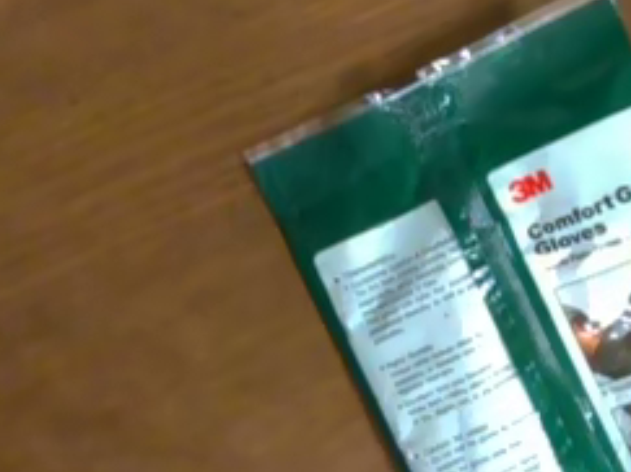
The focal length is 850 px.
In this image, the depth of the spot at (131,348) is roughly 12 inches.
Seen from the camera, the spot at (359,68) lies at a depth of 12 inches.
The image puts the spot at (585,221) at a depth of 11 inches.
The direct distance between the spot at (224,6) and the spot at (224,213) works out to 3 inches.
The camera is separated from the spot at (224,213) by 12 inches.
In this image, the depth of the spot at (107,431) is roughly 12 inches.
